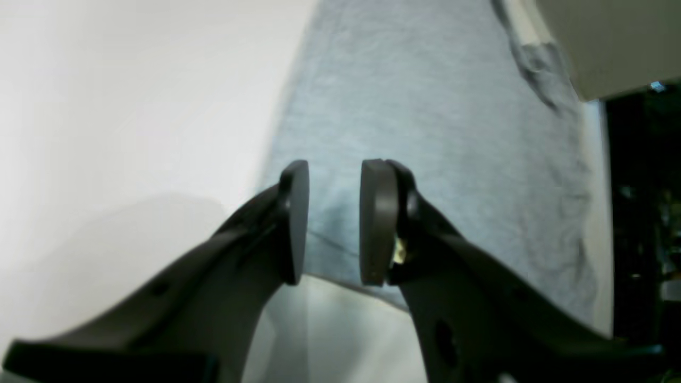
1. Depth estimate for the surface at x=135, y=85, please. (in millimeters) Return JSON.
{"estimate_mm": 168}
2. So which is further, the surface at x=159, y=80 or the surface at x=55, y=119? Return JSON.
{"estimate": "surface at x=159, y=80"}
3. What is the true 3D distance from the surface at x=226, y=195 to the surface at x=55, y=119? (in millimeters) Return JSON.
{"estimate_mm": 92}
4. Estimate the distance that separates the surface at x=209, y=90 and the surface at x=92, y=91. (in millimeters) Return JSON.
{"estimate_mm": 61}
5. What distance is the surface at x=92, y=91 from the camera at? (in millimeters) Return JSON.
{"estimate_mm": 155}
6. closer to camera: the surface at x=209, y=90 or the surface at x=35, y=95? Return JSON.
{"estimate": "surface at x=35, y=95"}
